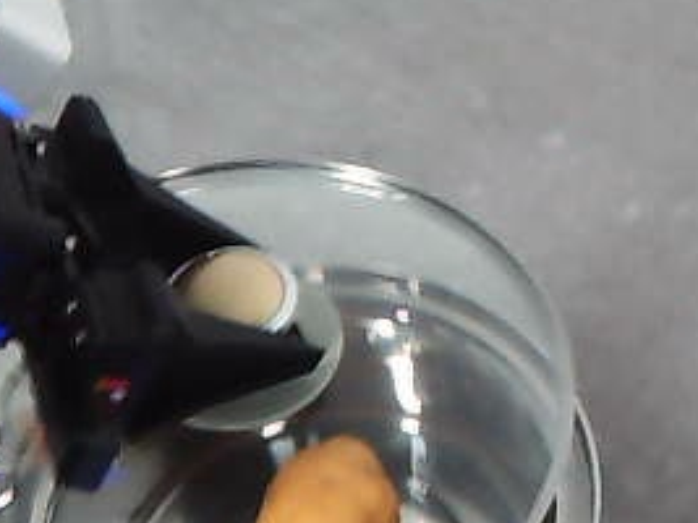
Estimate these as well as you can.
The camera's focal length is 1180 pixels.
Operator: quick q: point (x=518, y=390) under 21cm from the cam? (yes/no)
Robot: No.
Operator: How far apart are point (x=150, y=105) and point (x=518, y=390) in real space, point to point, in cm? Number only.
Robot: 43
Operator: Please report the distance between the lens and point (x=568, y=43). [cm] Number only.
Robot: 84
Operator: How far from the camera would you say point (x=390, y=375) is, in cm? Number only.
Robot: 53
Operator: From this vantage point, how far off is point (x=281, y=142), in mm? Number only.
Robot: 801
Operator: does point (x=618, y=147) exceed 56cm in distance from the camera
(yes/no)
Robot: Yes.
